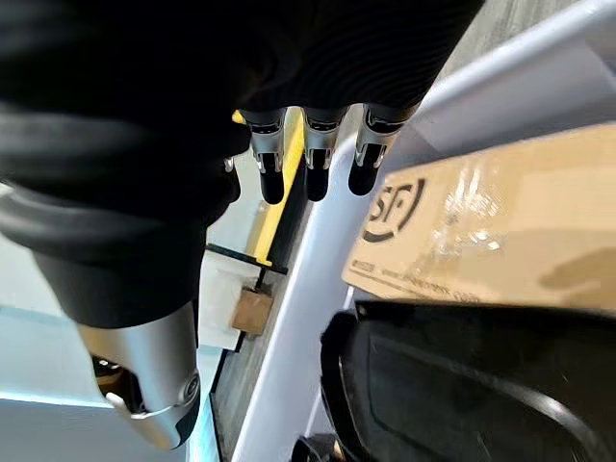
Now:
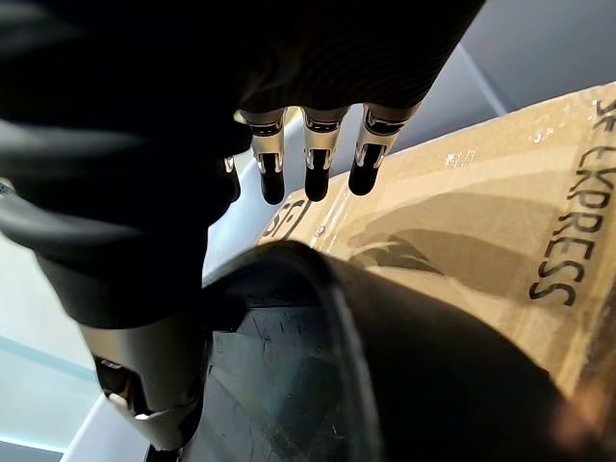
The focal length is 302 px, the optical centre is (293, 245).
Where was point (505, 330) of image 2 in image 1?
out of view
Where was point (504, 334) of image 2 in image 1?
out of view
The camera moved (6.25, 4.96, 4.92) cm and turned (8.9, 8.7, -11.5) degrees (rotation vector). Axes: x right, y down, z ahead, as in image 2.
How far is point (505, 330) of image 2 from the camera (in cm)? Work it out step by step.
Same point in image 1: out of view, so can't triangulate
Depth ≈ 10.0 cm
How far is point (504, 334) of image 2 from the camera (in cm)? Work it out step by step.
Same point in image 1: out of view, so can't triangulate
Depth ≈ 9.8 cm
